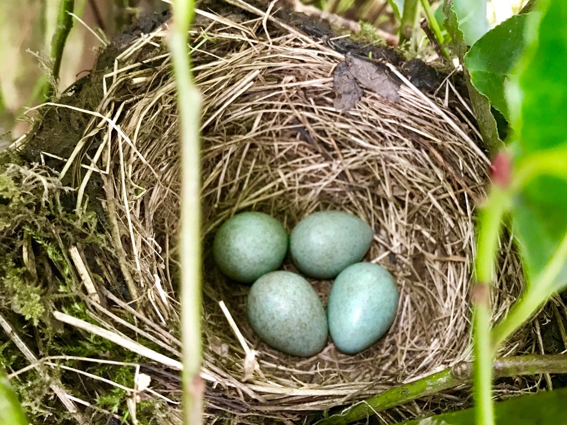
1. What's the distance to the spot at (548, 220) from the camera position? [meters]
0.103 meters
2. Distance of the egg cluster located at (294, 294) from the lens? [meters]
0.170 meters
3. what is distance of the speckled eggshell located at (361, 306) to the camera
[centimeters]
17.3 centimeters
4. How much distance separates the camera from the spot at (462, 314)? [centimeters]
16.9 centimeters
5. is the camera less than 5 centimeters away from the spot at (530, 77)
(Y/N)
N
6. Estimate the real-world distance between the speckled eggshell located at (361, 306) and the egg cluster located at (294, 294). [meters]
0.020 meters
